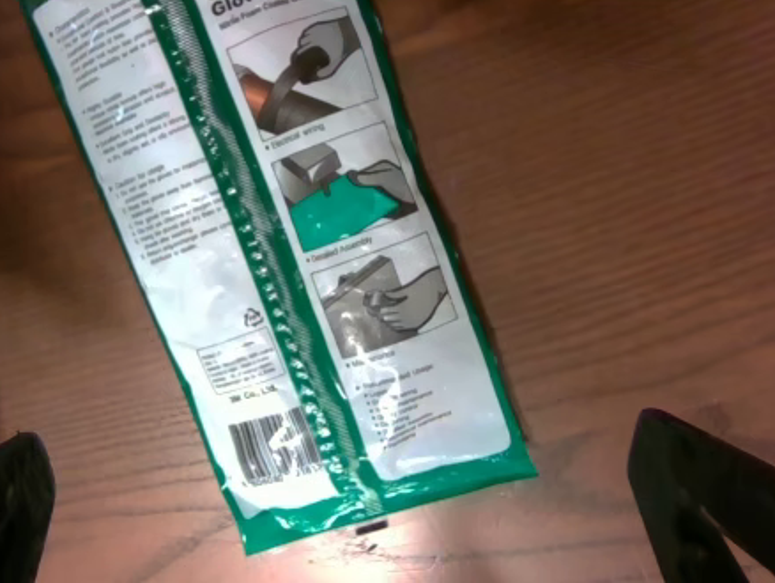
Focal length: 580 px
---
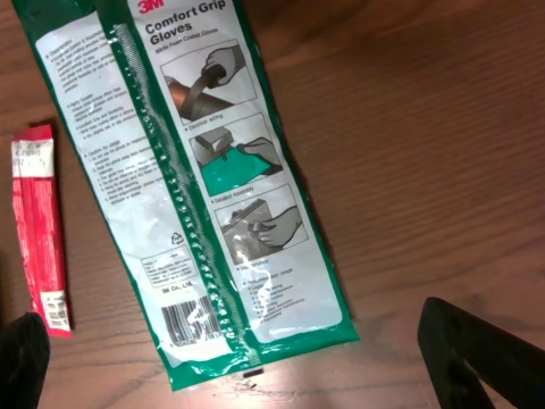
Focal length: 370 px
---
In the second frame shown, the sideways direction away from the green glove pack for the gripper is right.
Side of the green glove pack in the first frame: left.
